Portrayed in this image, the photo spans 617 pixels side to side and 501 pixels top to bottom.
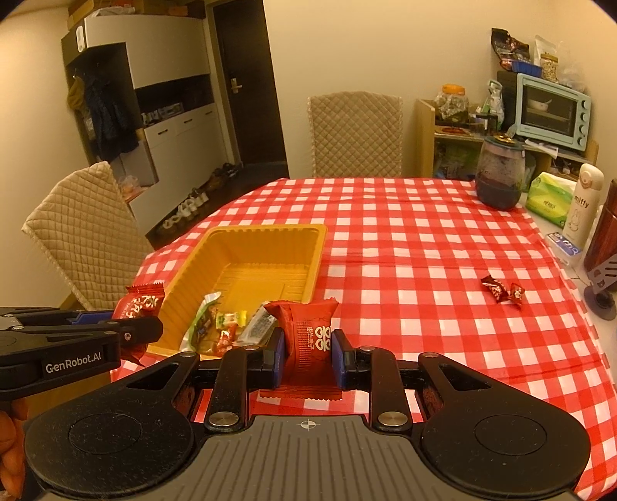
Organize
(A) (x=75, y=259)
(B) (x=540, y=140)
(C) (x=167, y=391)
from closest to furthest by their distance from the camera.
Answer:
1. (C) (x=167, y=391)
2. (A) (x=75, y=259)
3. (B) (x=540, y=140)

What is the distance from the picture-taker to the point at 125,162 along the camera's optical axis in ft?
6.559

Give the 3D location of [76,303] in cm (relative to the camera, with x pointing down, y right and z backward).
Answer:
(29.9, -182.1, -171.8)

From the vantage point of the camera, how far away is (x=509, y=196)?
0.538 metres

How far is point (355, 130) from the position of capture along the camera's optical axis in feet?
3.964

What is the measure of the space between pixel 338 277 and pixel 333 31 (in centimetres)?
135.7

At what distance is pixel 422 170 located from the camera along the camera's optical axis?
1253 millimetres

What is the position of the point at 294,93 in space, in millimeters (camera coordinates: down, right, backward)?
(-929, -70, -1348)

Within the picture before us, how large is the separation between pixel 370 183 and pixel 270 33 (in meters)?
1.152

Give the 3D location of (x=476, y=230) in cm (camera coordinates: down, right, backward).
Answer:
(-7.3, 35.0, -52.0)

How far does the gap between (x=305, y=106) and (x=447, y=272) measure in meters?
1.310

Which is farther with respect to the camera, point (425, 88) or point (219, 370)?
point (425, 88)

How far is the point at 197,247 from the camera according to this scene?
460 millimetres

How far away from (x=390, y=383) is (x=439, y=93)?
1.471 metres

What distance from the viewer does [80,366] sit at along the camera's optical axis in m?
0.096

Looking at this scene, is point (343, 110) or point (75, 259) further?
point (343, 110)

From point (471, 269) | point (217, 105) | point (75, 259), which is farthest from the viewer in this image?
point (217, 105)

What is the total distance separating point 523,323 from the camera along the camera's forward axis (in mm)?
327

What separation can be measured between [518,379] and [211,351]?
0.403m

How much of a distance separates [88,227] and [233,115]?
9.245ft

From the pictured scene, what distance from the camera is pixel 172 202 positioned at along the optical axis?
2383mm

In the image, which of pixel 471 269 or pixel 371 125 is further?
pixel 371 125

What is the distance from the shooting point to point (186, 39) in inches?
80.61
